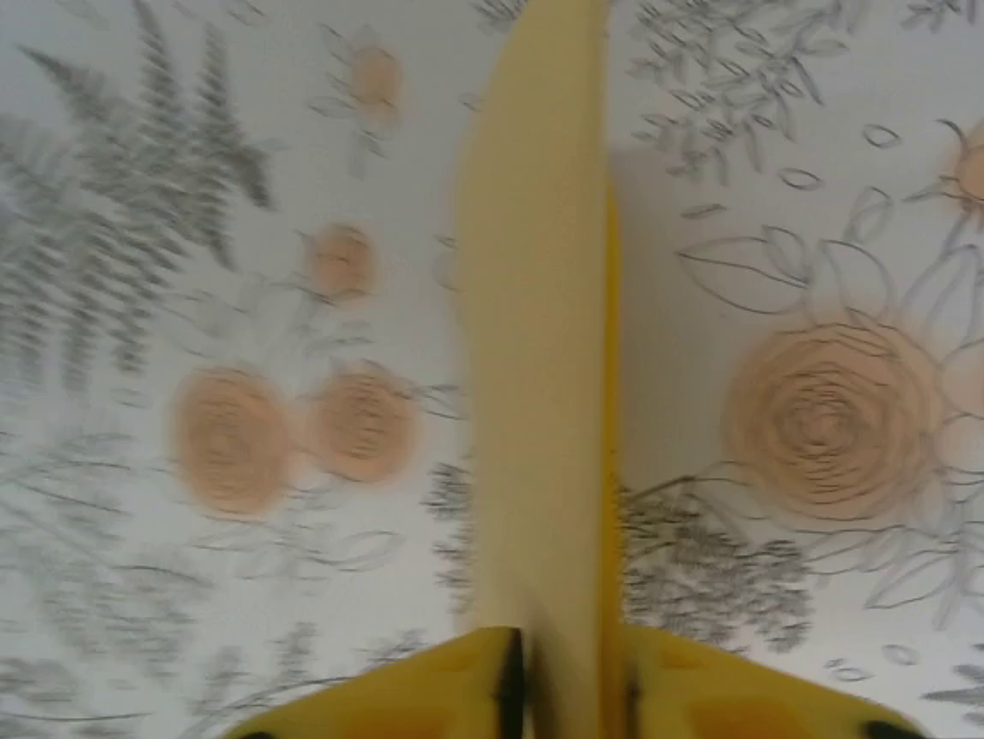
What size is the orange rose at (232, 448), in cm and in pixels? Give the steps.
Physical size ≈ 3.8 cm
Opposite edges: (232, 371), (232, 513)
Size in pixels = 513 − 371 = 142 px
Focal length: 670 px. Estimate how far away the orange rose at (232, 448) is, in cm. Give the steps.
Distance from the camera = focal length × physical size ÷ size in pixels = 670 × 3.8 ÷ 142 = 17.9 cm
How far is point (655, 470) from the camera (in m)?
0.141
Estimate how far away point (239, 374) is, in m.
0.174
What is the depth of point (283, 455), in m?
0.171
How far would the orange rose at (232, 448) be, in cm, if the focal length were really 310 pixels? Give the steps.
Distance from the camera = focal length × physical size ÷ size in pixels = 310 × 3.8 ÷ 142 = 8.3 cm
